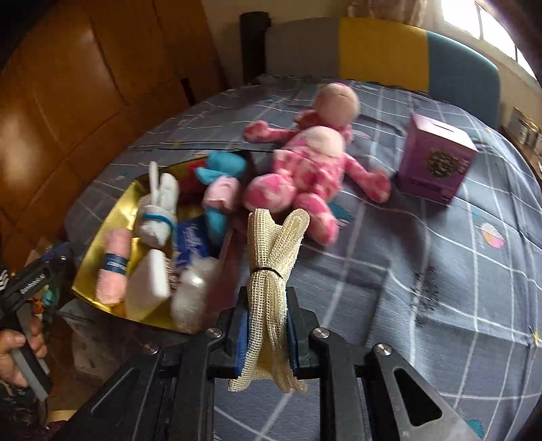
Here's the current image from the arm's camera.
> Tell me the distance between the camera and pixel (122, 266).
about 0.254 meters
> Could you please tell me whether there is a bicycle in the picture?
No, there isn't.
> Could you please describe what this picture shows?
A gripper holds a cream, textured cloth tied with a dark band over a bed with a grey checked cover, where a pink plush toy, a purple box and a yellow-lined container of soft items are resting.
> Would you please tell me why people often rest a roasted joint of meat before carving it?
Resting helps the meat keep more of its juices when it is cut.
